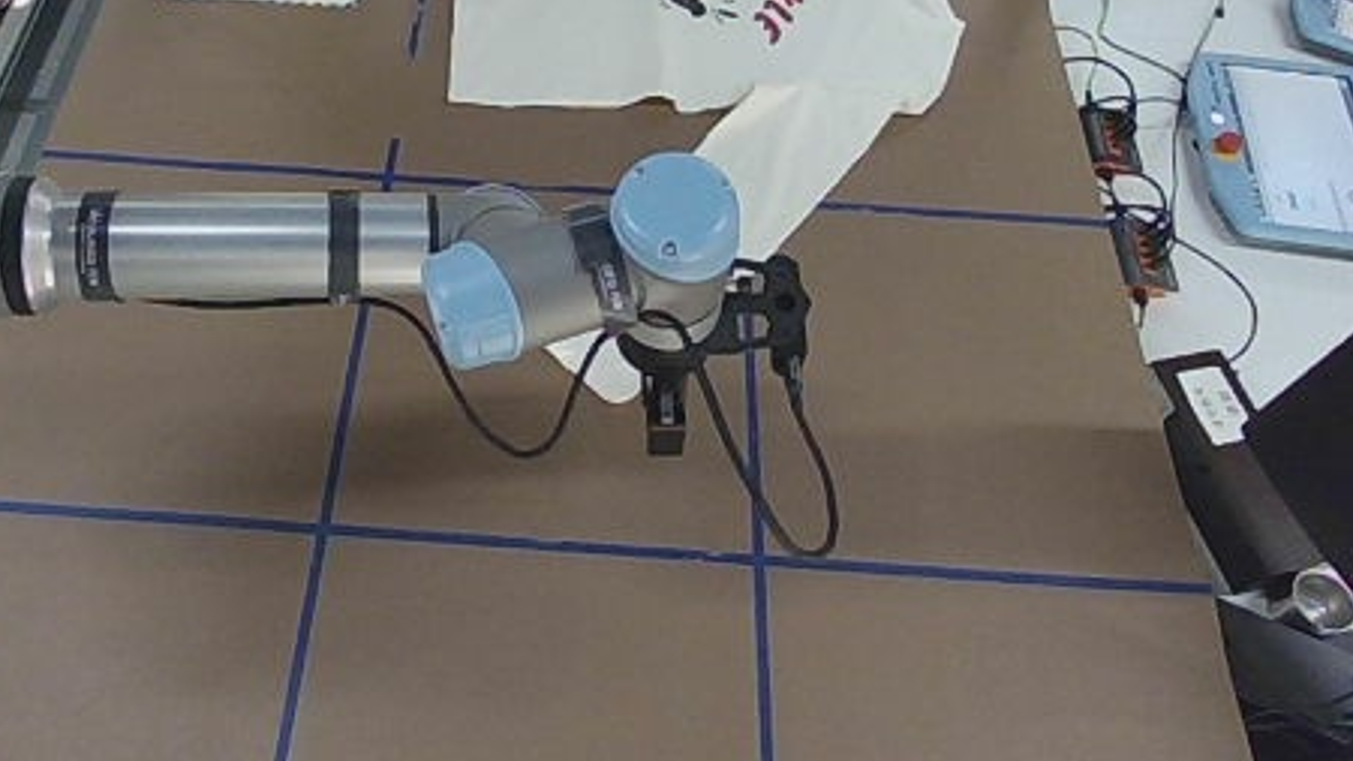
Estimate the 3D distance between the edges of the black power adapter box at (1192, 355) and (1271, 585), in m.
0.230
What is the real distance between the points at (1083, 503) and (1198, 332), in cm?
35.5
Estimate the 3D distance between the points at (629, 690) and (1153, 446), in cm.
55.9
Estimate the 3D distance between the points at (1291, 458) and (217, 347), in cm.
100.3
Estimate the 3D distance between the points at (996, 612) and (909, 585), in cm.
7.6
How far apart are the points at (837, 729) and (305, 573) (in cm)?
47.7
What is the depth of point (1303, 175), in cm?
136.2
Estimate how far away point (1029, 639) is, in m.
0.965
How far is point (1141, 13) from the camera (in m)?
1.553
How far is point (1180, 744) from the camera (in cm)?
91.5
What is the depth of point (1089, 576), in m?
0.997
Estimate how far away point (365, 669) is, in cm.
95.2
